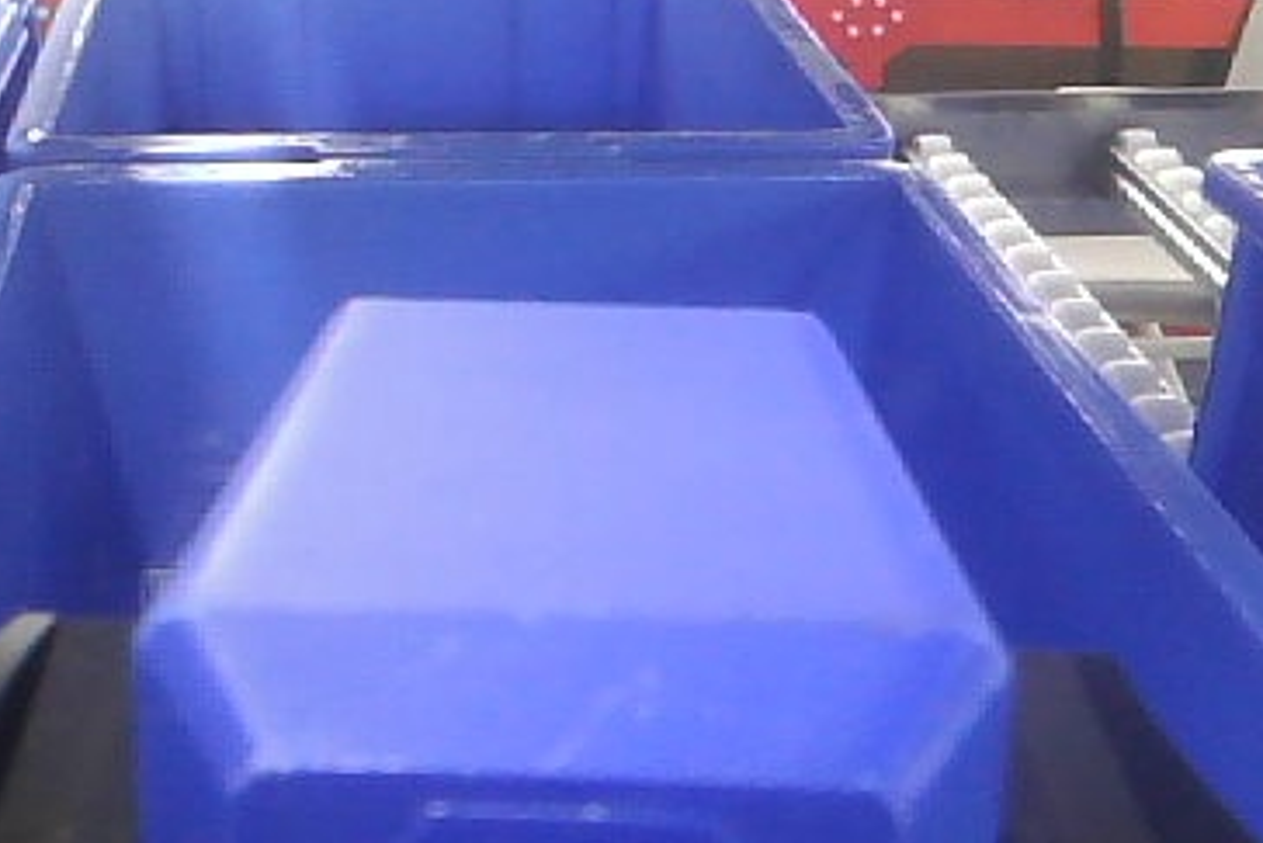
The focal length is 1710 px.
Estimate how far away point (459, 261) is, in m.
0.626
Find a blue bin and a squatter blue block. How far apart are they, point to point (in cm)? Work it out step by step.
Blue bin: pixel (303, 15), depth: about 100.3 cm
Squatter blue block: pixel (574, 674), depth: about 8.0 cm
Offset in the image plane: about 25.9 cm
Depth offset = 100.3 - 8.0 = 92.3 cm
Straight-line distance = sqrt(offset in the image plane^2 + depth offset^2) = sqrt(25.9^2 + 92.3^2) = 95.9 cm
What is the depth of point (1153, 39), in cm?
239.2
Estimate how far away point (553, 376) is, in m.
0.112
